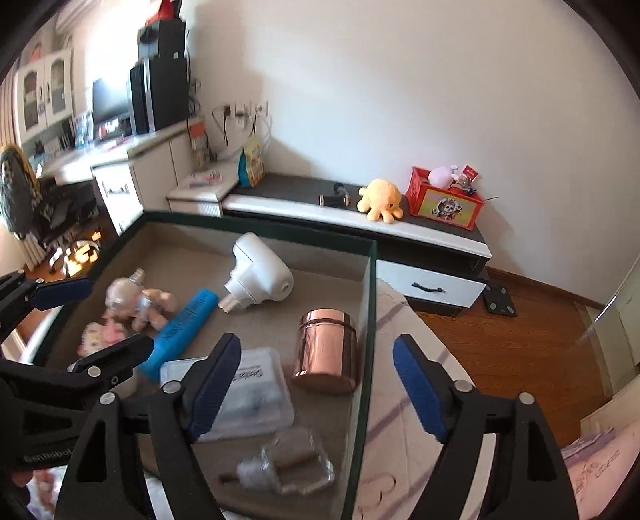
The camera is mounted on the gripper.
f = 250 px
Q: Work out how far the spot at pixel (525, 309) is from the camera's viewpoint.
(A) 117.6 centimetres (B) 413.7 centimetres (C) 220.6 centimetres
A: A
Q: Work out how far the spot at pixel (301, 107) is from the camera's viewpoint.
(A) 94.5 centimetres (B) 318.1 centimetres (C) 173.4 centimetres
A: A
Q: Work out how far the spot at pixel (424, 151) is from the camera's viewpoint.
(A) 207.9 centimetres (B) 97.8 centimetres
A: B
